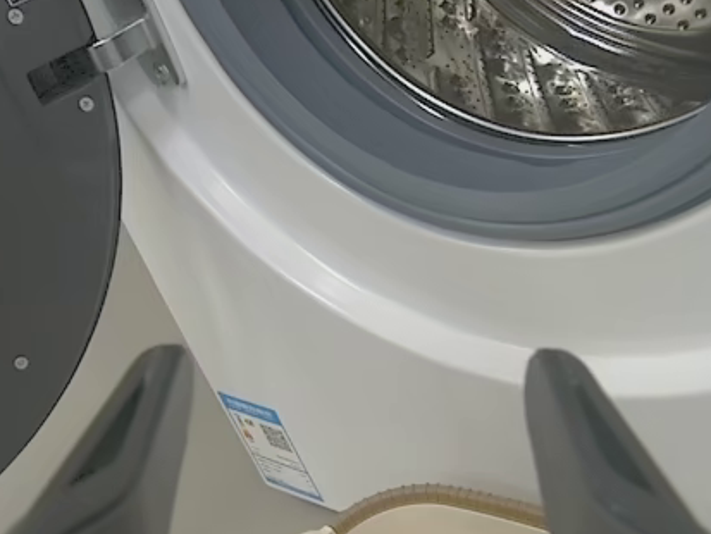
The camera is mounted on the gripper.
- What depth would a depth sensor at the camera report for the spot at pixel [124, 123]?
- It's roughly 0.529 m from the lens.
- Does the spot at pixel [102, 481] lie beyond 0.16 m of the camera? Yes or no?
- no
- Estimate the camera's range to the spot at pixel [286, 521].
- Roughly 0.729 m.
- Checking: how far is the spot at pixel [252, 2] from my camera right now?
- The depth is 0.464 m.
